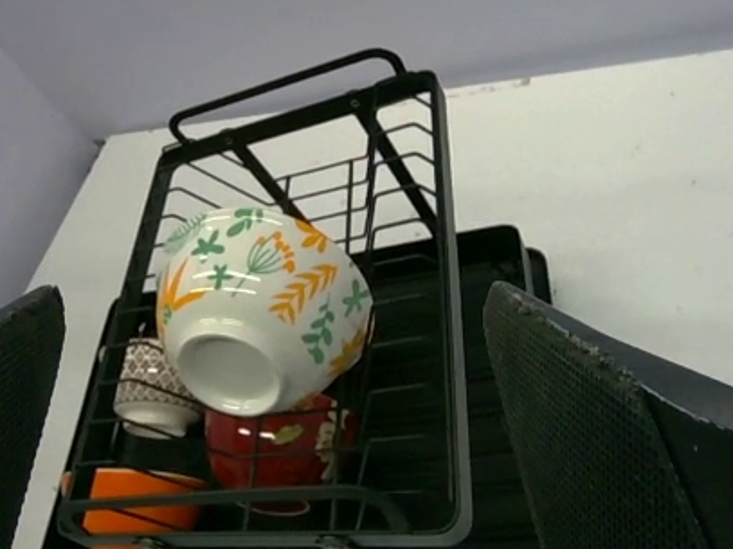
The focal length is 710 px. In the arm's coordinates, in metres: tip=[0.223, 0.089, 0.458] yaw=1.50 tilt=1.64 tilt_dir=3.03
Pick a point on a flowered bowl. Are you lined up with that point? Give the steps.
Flowered bowl: at (263, 297)
Where the gripper would land if it went straight down: below the picture
Error right in the picture ≈ -0.072 m
Error up in the picture ≈ 0.100 m
Picture right, in the arm's axes = (cos(yaw), sin(yaw)) = (cos(1.50), sin(1.50)) = (0.071, 0.997)
Picture up, in the arm's axes = (-sin(yaw), cos(yaw)) = (-0.997, 0.071)
Move = error right * picture right + error up * picture up = -0.072 * (0.071, 0.997) + 0.100 * (-0.997, 0.071) = (-0.105, -0.065) m
New position = tip + move = (0.223, 0.089) + (-0.105, -0.065) = (0.118, 0.024) m
Length of the move = sqrt((-0.105)^2 + (-0.065)^2) = 0.123 m
Lined up (within 0.02 m)? 0.123 >= 0.02, so no
